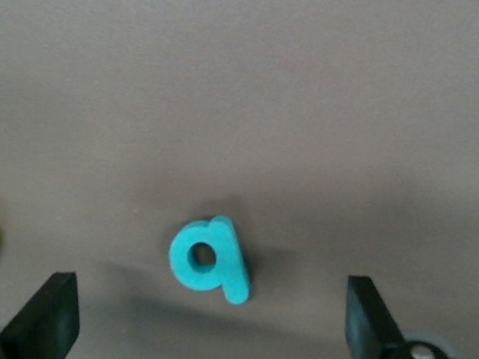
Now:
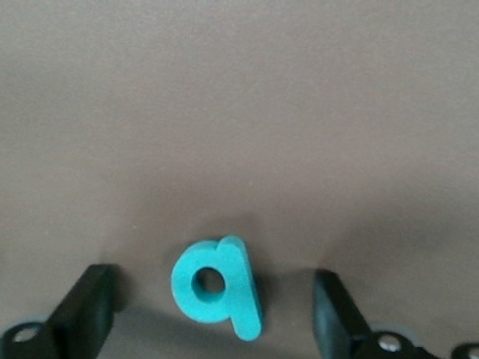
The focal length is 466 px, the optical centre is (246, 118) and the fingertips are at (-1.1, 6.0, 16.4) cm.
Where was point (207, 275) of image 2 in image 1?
[201, 249]
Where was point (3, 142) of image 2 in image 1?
[17, 141]
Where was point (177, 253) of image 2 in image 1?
[174, 232]
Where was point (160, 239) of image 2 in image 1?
[158, 220]
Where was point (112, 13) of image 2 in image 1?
[110, 26]
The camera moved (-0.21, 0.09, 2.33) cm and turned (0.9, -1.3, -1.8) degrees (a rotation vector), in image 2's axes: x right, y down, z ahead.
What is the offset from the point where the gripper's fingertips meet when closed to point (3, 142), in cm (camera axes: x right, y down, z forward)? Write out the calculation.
Match in image 1: (17, 141)
Lens distortion: small
Without the rotation = (17, 141) rotated by (-0.9, 1.3, 1.8) degrees = (29, 141)
Parallax in x = 29 - 3 = 26 px
Pixels from centre = 29 - 246 = -217 px
Depth = (focal length · move right - pixels from centre · move ahead) / parallax = (466 · (-0.21) - (-217) · 2.33) / 26 = (-97.86 - (-505.61)) / 26 = 407.75 / 26 = 15.7 cm
Right of the camera = (x - centre x) · depth / focal length = (3 - 246) · 15.7 / 466 = -8.2 cm
Down from the camera = (y - centre y) · depth / focal length = (142 - 118) · 15.7 / 466 = 0.8 cm
From the fingertips = (right, down, depth) - fingertips = (-8.2, 0.8, 15.7) - (-1.1, 6.0, 16.4) = (-7.1, -5.2, -0.7) cm
Would the fingertips close on that exact spot? no
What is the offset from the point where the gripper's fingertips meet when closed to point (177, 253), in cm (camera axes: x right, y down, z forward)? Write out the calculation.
Match in image 1: (174, 232)
Lens distortion: small
Without the rotation = (174, 232) rotated by (-0.9, 1.3, 1.8) degrees = (181, 237)
Parallax in y = 237 - 253 = -16 px
Pixels from centre = 237 - 118 = 119 px
Depth = (focal length · move down - pixels from centre · move ahead) / parallax = (466 · 0.09 - 119 · 2.33) / (-16) = (41.94 - 277.27) / (-16) = -235.33 / (-16) = 14.7 cm
Right of the camera = (x - centre x) · depth / focal length = (177 - 246) · 14.7 / 466 = -2.2 cm
Down from the camera = (y - centre y) · depth / focal length = (253 - 118) · 14.7 / 466 = 4.3 cm
From the fingertips = (right, down, depth) - fingertips = (-2.2, 4.3, 14.7) - (-1.1, 6.0, 16.4) = (-1.1, -1.7, -1.7) cm
Would the fingertips close on that exact spot? no
